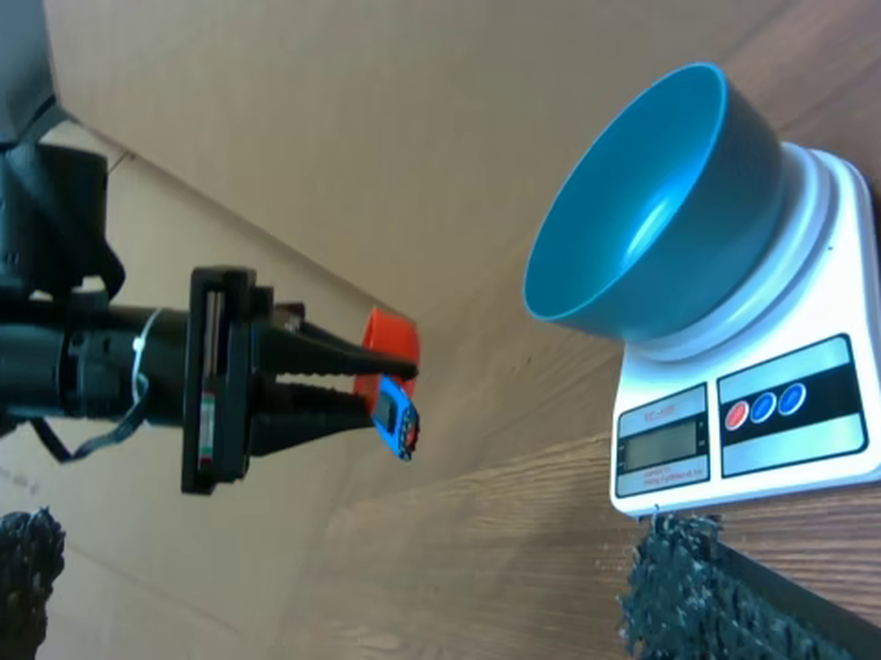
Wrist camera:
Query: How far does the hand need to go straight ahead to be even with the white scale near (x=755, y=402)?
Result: 17.9cm
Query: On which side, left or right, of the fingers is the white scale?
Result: right
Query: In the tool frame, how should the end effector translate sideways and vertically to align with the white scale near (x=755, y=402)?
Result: right by 19.6cm and down by 8.3cm
